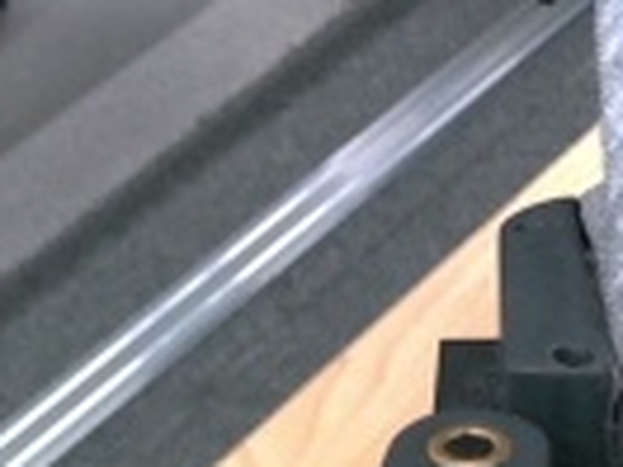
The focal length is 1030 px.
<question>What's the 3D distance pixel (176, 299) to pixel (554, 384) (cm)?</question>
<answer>120.7 centimetres</answer>
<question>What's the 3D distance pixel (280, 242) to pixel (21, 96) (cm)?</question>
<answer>55.7 centimetres</answer>
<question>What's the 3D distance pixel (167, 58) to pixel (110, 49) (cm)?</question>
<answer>10.8 centimetres</answer>
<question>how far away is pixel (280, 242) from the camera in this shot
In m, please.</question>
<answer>1.277 metres</answer>
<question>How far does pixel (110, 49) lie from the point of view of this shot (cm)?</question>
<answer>161.8 centimetres</answer>
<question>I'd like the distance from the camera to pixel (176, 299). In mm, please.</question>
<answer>1273 millimetres</answer>
